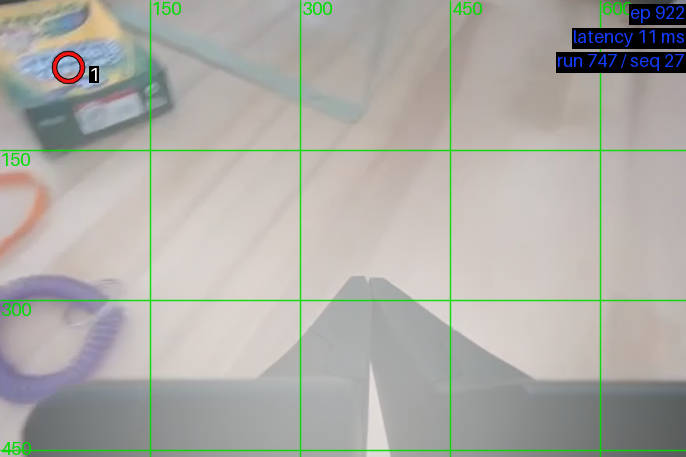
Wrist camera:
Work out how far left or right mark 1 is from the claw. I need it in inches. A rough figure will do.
left by 6
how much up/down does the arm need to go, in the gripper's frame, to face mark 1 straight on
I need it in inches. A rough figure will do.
up by 2
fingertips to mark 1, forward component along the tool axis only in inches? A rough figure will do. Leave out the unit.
5
